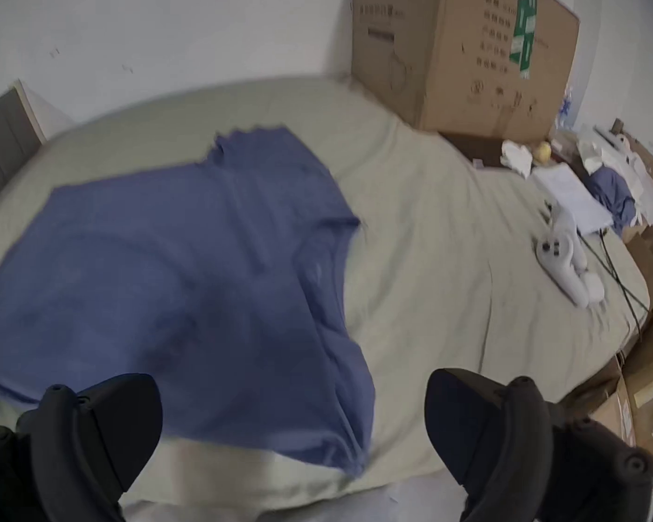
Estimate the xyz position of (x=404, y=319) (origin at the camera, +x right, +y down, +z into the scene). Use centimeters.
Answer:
(9.0, 6.6, 29.3)

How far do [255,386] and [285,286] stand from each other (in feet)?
0.38

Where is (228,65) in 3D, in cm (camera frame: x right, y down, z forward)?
(-36.5, -78.1, 81.7)

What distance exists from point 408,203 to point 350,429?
0.33 m

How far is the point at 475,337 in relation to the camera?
284 millimetres

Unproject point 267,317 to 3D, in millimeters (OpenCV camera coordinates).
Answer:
(-63, 61, 278)

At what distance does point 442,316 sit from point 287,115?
574 mm

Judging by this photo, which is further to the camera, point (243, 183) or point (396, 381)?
point (243, 183)

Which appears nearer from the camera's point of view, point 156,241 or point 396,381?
point 396,381

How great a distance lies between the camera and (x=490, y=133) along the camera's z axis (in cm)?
62.1

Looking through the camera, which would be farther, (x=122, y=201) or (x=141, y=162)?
(x=141, y=162)

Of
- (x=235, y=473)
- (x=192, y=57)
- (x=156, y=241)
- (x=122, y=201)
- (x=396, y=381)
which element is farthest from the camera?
(x=192, y=57)

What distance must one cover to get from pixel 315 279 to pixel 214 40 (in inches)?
40.79

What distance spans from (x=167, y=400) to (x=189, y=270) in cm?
16.2

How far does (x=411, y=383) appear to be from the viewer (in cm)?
24.9

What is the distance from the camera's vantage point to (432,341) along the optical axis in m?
0.28

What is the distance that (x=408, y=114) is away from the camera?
60.6 centimetres

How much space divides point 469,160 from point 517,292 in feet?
1.11

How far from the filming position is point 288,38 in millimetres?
793

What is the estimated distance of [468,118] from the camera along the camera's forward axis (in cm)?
57.5

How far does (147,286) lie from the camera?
0.28 metres

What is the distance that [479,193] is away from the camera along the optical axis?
17.81 inches

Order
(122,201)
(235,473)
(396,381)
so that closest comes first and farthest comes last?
(235,473) → (396,381) → (122,201)
